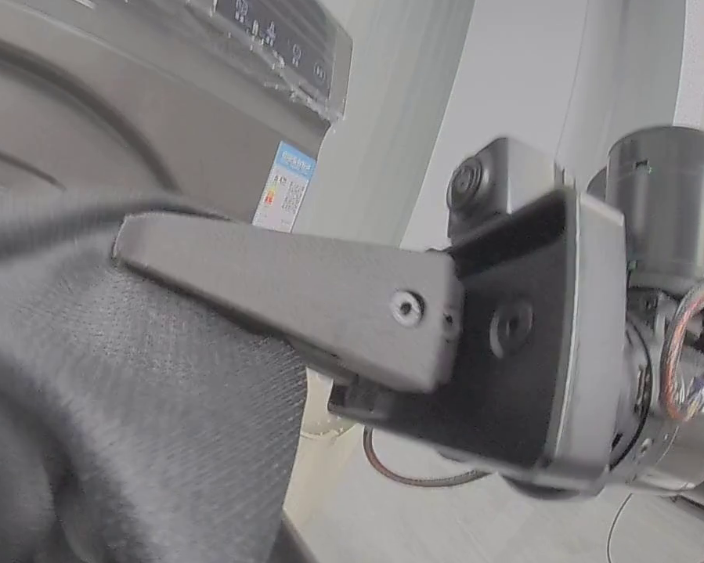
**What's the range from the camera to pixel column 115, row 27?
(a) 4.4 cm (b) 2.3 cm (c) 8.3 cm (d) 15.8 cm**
(d)

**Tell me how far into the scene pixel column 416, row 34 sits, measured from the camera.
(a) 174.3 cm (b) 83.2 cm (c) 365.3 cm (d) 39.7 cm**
(a)

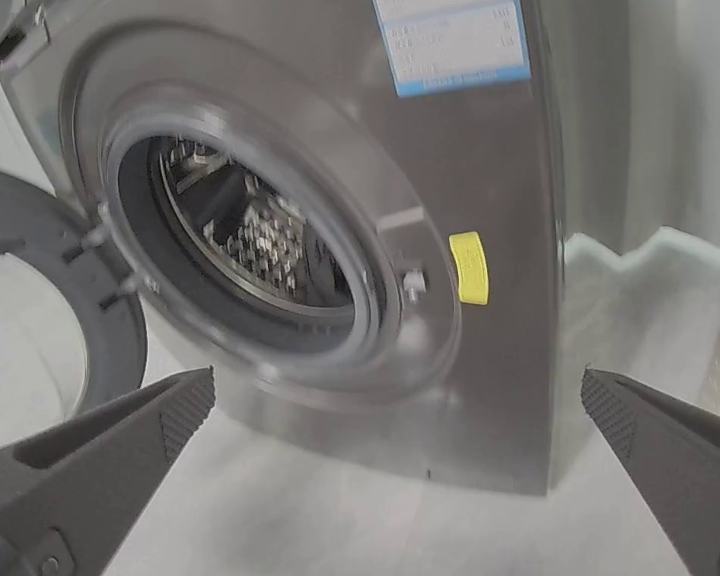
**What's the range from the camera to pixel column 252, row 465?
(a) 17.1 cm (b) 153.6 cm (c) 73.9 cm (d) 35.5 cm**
(c)

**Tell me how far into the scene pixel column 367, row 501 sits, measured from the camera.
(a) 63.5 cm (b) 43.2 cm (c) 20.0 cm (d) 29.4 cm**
(a)

